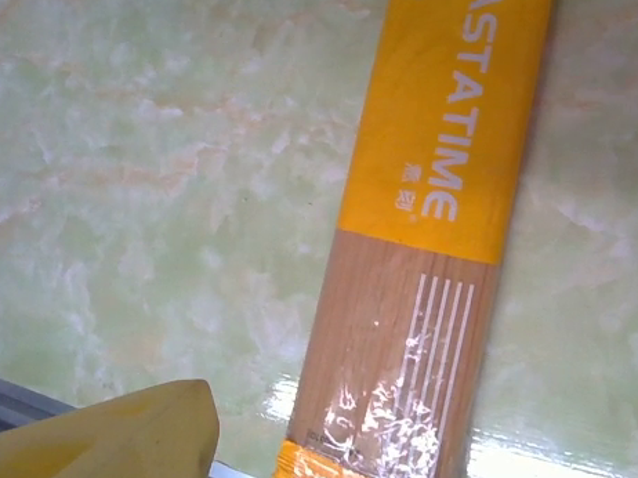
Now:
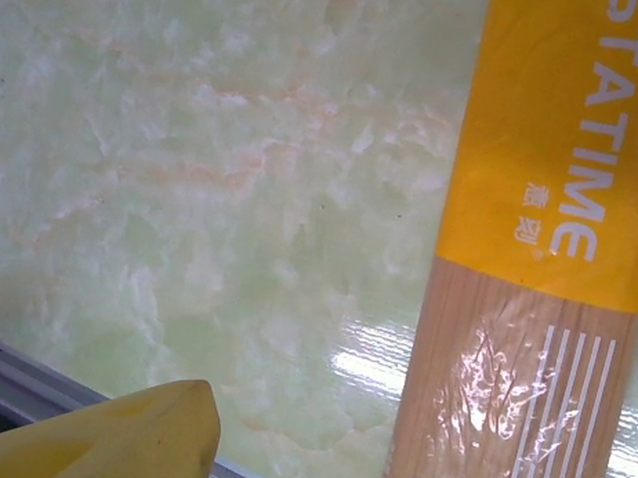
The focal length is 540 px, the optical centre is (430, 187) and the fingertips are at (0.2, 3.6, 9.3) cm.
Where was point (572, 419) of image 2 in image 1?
[441, 350]
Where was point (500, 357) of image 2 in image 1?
[384, 303]
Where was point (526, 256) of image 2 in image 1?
[404, 220]
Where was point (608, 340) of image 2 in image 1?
[468, 284]
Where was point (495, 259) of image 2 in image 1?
[381, 224]
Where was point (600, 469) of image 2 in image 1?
[466, 392]
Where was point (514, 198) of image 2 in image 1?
[395, 176]
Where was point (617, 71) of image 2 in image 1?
[470, 76]
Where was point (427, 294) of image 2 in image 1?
[329, 261]
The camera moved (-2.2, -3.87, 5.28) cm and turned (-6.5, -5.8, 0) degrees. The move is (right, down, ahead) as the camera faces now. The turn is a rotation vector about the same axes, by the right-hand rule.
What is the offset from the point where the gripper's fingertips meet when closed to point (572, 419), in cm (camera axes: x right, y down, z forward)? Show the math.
Match in image 1: (441, 350)
Lens distortion: small
With the camera's turn undone = (441, 350) rotated by (6.5, 5.8, 0) degrees = (495, 286)
Disparity in y = 286 - 419 = -133 px
Pixels from centre = 286 - 187 = 99 px
Depth = (focal length · move down - pixels from centre · move ahead) / disparity = (540 · (-3.87) - 99 · 5.28) / (-133) = (-2089.8 - 522.72) / (-133) = -2612.52 / (-133) = 19.6 cm
Right of the camera = (x - centre x) · depth / focal length = (572 - 430) · 19.6 / 540 = 5.2 cm
Down from the camera = (y - centre y) · depth / focal length = (419 - 187) · 19.6 / 540 = 8.4 cm
Offset = (right, down, depth) - fingertips = (5.2, 8.4, 19.6) - (0.2, 3.6, 9.3) = (5.0, 4.8, 10.3) cm
Between the fingers? no
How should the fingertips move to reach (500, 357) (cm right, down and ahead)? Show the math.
Match in image 1: (384, 303)
Lens distortion: small
With the camera's turn undone = (384, 303) rotated by (6.5, 5.8, 0) degrees = (439, 240)
Disparity in y = 240 - 357 = -117 px
Pixels from centre = 240 - 187 = 53 px
Depth = (focal length · move down - pixels from centre · move ahead) / disparity = (540 · (-3.87) - 53 · 5.28) / (-117) = (-2089.8 - 279.84) / (-117) = -2369.64 / (-117) = 20.3 cm
Right of the camera = (x - centre x) · depth / focal length = (500 - 430) · 20.3 / 540 = 2.6 cm
Down from the camera = (y - centre y) · depth / focal length = (357 - 187) · 20.3 / 540 = 6.4 cm
Offset = (right, down, depth) - fingertips = (2.6, 6.4, 20.3) - (0.2, 3.6, 9.3) = (2.4, 2.8, 11.0) cm
Between the fingers? no
